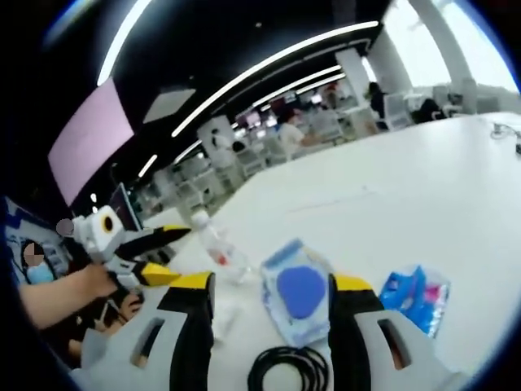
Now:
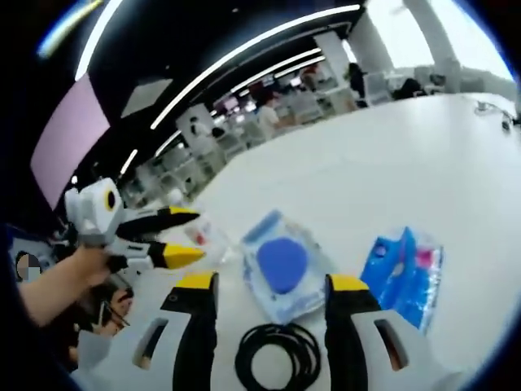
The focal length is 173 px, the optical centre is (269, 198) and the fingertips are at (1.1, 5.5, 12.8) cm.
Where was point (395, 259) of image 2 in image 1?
[405, 293]
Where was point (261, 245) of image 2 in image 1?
[282, 271]
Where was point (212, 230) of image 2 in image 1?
[234, 253]
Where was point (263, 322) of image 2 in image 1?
[279, 345]
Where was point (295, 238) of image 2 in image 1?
[314, 267]
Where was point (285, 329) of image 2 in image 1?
[299, 351]
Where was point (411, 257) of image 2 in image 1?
[420, 292]
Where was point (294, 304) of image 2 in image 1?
[309, 329]
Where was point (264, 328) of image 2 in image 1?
[278, 349]
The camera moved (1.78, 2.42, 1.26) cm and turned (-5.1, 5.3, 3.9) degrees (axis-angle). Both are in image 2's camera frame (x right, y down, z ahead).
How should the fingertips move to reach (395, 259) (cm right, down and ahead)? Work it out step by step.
In image 1: (405, 293)
Lens distortion: too large to triangulate
Depth ≈ 15.9 cm
Right of the camera ≈ 15.4 cm
Down from the camera ≈ 7.4 cm
From the fingertips = (right, down, depth) − fingertips = (15.4, 7.4, 15.9) − (1.1, 5.5, 12.8) = (14.3, 1.9, 3.1) cm
Between the fingers? no
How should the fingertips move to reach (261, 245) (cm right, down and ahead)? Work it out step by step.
In image 1: (282, 271)
Lens distortion: small
With the camera's turn undone = (282, 271) rotated by (5.1, -5.3, -3.9) degrees = (270, 253)
Parallax in x = 270 − 261 = 9 px, too small to triangulate
Depth ≈ 30.6 cm
Right of the camera ≈ -1.3 cm
Down from the camera ≈ 8.5 cm
From the fingertips = (right, down, depth) − fingertips = (-1.3, 8.5, 30.6) − (1.1, 5.5, 12.8) = (-2.4, 3.0, 17.8) cm
Between the fingers? no
